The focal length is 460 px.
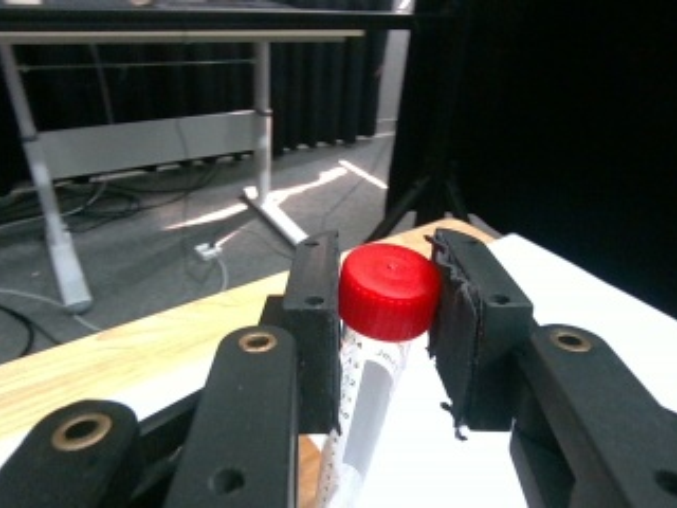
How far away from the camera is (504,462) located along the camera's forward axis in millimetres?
313

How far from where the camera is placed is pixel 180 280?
1.417m

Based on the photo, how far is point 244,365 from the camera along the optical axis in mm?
65

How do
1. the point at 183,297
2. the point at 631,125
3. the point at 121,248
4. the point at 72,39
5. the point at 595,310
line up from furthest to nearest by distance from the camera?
the point at 121,248
the point at 183,297
the point at 631,125
the point at 72,39
the point at 595,310

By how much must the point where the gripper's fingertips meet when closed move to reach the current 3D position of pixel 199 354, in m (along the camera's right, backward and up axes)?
(-0.131, -0.285, -0.081)

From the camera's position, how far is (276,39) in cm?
113.4

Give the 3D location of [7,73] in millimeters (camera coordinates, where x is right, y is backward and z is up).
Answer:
(-860, -1185, 470)

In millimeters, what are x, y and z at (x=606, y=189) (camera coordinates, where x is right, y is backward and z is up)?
(658, -1117, 159)

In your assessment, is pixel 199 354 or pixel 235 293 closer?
pixel 199 354

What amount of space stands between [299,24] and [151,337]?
0.880 m

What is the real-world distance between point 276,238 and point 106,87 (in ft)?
2.702

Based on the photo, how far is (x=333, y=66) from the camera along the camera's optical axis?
2246mm

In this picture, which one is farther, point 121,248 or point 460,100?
point 121,248

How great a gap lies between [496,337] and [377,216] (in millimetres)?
1802

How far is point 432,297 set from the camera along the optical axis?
3.66 inches

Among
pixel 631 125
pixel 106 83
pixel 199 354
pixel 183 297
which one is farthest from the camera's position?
pixel 106 83

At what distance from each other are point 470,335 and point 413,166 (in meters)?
1.503

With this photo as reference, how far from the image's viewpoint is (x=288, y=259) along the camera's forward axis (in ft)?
5.119

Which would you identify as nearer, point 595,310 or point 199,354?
point 199,354

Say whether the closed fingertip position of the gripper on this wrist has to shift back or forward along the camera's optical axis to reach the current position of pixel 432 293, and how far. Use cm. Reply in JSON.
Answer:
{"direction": "back", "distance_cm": 1.9}

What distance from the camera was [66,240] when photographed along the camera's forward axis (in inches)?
58.43

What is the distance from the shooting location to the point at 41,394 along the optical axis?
1.147ft

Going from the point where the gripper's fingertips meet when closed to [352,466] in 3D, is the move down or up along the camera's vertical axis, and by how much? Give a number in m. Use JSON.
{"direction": "down", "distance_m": 0.048}

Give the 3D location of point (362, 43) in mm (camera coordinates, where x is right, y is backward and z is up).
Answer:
(122, -2285, 1053)

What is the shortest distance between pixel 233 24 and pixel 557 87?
806 mm

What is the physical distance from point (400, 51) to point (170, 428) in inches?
108.37

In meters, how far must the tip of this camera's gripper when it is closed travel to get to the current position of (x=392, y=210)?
1.489
